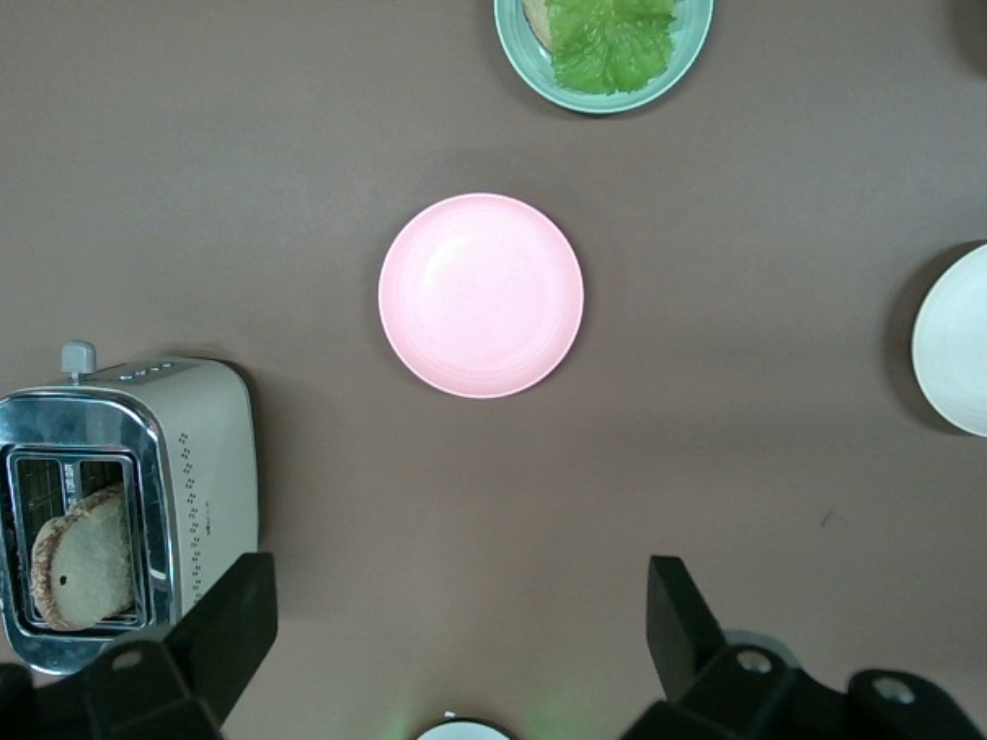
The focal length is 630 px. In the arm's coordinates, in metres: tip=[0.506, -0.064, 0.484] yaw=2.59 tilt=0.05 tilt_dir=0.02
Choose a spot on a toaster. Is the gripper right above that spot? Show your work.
Toaster: at (160, 426)
Spot straight below the gripper: (511, 362)
Gap right in the image ≈ -0.275 m
Gap up in the image ≈ -0.027 m
Image right, in the arm's axes = (cos(yaw), sin(yaw)) = (cos(2.59), sin(2.59)) = (-0.852, 0.524)
Image up, in the arm's axes = (-sin(yaw), cos(yaw)) = (-0.524, -0.852)
Move = gap right × image right + gap up × image up = -0.275 × (-0.852, 0.524) + (-0.027) × (-0.524, -0.852) = (0.248, -0.121) m
Target = tip + move = (0.506, -0.064) + (0.248, -0.121) = (0.754, -0.185) m
Length of the move = √(0.248² + (-0.121)²) = 0.276 m
Lined up (within 0.02 m)? 0.276 ≥ 0.02, so no
